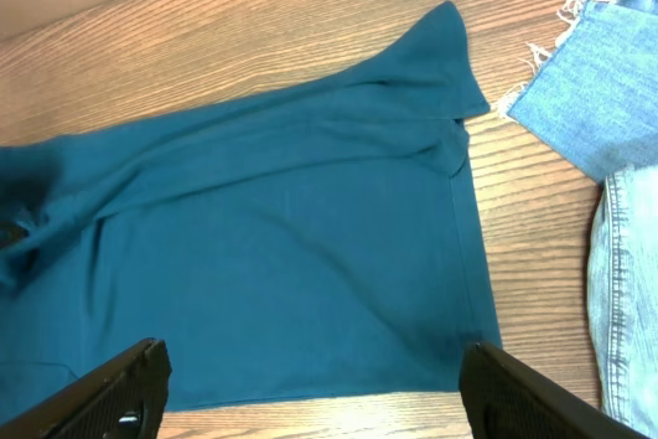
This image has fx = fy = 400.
The straight-line distance between the gripper tips and the plain mid-blue garment near (252,226) is thirty-six centimetres.
The straight-line distance between the gripper tips and the fabric near (616,102) is thirty-nine centimetres.
